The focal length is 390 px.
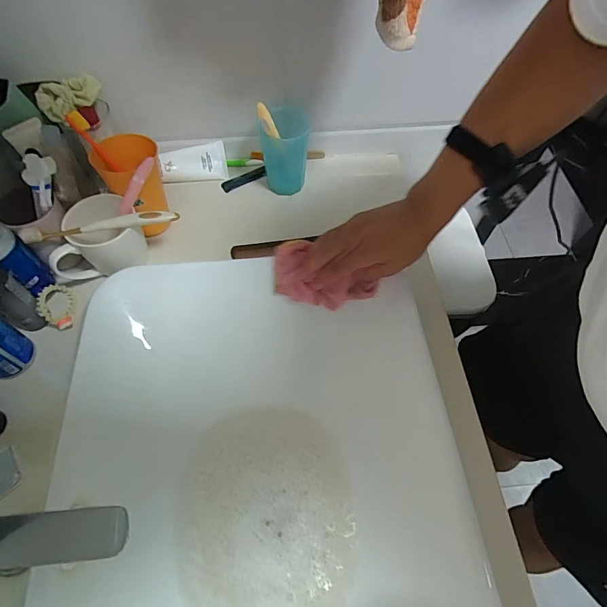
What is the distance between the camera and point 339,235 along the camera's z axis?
17.87 inches

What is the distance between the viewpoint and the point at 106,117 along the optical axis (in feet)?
1.76

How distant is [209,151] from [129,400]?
0.41 meters

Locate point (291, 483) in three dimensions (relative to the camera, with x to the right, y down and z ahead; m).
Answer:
(-0.014, 0.218, 0.470)

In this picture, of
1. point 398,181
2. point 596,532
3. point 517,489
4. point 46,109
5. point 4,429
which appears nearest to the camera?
point 4,429

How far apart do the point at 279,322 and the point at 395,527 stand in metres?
0.27

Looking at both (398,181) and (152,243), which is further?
(398,181)

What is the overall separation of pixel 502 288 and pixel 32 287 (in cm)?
150.4

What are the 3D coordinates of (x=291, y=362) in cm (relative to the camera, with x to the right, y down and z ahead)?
(-1.6, 7.8, 51.3)

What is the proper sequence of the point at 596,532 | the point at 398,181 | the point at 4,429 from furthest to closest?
the point at 398,181 → the point at 596,532 → the point at 4,429

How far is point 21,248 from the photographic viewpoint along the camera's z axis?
0.47m

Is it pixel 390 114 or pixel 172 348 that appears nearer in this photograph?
pixel 172 348

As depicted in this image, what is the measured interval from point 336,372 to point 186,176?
404mm

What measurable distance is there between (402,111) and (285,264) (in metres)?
0.34

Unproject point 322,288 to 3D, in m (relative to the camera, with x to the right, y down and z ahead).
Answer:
(0.024, -0.019, 0.492)

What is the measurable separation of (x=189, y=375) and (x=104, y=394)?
94 mm

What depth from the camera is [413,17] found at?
1.324 feet

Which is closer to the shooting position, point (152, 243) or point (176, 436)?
point (176, 436)

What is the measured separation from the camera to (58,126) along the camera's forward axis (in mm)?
505

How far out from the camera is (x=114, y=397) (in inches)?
17.55

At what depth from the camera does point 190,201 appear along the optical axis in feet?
2.09

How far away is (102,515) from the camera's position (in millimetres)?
307

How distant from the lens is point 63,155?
0.52 meters
